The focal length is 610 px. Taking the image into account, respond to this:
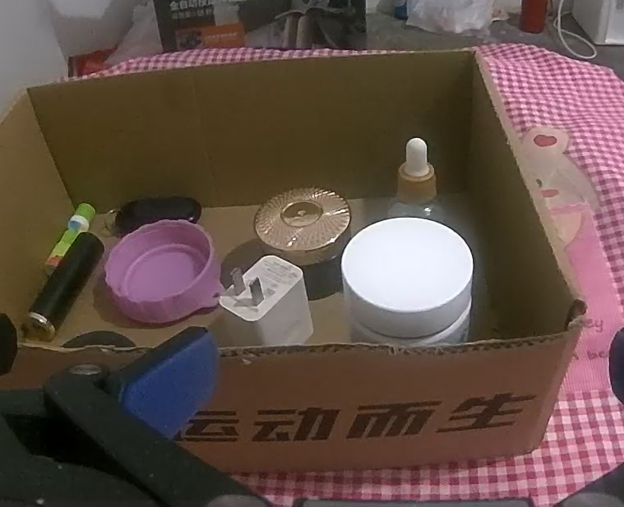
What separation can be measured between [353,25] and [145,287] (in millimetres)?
958

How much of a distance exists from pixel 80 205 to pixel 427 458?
30.0 centimetres

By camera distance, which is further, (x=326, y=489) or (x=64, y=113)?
(x=64, y=113)

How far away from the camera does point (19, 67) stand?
1.393 meters

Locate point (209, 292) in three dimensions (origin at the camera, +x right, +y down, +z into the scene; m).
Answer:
(-0.061, 0.024, 0.359)

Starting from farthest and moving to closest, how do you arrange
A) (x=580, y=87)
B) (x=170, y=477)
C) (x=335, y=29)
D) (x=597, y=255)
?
1. (x=335, y=29)
2. (x=580, y=87)
3. (x=597, y=255)
4. (x=170, y=477)

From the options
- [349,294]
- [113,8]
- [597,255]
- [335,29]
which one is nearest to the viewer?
[349,294]

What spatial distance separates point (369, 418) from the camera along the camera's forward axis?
0.238 m

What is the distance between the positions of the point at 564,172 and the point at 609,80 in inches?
6.71

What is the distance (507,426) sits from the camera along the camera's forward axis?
0.246 meters

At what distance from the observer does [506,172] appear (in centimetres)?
28.6

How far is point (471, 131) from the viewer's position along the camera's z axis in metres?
0.379

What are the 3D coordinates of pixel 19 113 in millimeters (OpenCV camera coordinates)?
(-196, -85, 365)

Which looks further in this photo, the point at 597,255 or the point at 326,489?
the point at 597,255

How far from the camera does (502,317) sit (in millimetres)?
315

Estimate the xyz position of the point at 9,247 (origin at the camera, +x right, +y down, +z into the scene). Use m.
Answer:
(-0.189, 0.001, 0.350)

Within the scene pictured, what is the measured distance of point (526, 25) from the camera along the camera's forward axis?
1618 millimetres

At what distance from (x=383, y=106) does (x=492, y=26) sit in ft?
4.847

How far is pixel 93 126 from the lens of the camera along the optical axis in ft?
1.285

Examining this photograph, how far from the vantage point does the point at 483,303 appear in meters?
0.341

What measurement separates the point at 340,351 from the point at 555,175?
28.1 centimetres

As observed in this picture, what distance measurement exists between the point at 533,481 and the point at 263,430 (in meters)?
0.127

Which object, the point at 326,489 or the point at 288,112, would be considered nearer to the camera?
the point at 326,489
